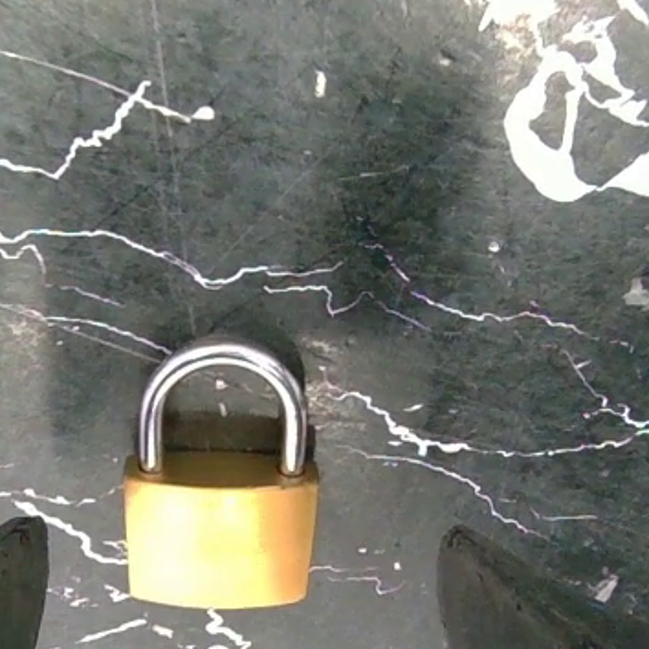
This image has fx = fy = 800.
<question>If the small brass padlock @ column 219, row 503 marks the destination, how far should the silver shackle @ column 215, row 351 travel left/right, up/down and forward/back as the camera sees it? In cm, please. Count right and down and forward as positive.</question>
<answer>[0.0, 2.7, 0.6]</answer>
<question>Is the 1 cm finger gap wide enough to fit the small brass padlock?</question>
<answer>Nope.</answer>
